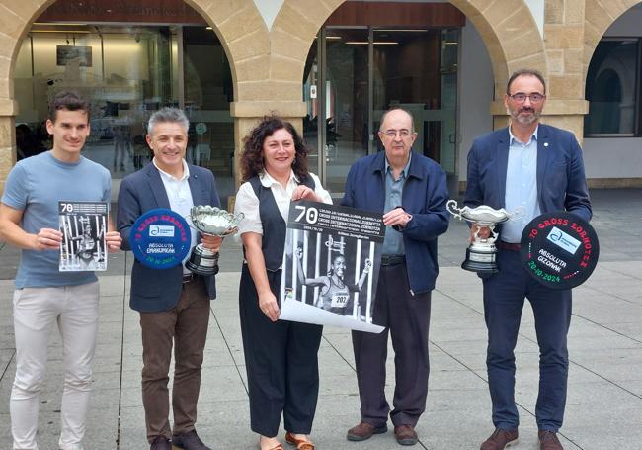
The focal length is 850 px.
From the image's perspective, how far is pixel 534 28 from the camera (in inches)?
472

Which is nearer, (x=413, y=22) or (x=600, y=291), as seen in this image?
(x=600, y=291)

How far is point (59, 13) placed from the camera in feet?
49.0

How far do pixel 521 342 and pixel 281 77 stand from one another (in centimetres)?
591

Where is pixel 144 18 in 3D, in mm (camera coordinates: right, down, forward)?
(-3154, -3693, 15172)

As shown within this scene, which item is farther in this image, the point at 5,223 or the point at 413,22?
the point at 413,22

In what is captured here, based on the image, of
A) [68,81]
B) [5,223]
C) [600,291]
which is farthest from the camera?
[68,81]

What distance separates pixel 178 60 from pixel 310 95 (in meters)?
2.60

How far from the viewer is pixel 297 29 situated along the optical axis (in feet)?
37.8

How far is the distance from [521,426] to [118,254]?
7013 mm

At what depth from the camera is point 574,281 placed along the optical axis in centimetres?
437

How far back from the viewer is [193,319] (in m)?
4.45

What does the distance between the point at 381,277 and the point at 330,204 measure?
2.18 ft

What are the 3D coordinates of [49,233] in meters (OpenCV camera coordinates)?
(-1.26, 0.04, 3.95)

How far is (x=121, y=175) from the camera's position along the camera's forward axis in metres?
16.1

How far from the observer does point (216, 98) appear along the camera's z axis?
1617 cm

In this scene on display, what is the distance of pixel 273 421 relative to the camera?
4.57m

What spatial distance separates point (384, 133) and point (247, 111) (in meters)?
6.99

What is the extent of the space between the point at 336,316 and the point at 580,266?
128 centimetres

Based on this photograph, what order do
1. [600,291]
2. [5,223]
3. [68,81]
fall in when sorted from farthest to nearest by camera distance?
[68,81], [600,291], [5,223]

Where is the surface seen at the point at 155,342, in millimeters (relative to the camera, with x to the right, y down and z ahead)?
(-844, 600, 4328)

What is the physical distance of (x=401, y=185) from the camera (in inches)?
187

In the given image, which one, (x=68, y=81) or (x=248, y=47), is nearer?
(x=248, y=47)
